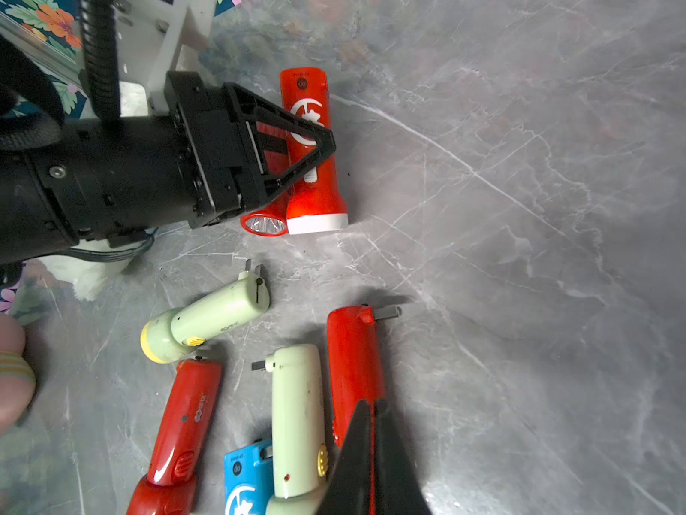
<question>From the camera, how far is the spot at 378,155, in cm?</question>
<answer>Around 26.2 cm.</answer>
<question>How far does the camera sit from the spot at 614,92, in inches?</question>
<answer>Around 7.1 in.</answer>
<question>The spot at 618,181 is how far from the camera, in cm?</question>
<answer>Around 16.8 cm.</answer>
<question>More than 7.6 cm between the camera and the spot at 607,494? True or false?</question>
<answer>True.</answer>
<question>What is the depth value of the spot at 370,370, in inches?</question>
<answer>Around 7.5 in.</answer>
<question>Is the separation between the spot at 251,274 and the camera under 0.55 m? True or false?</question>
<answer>True.</answer>
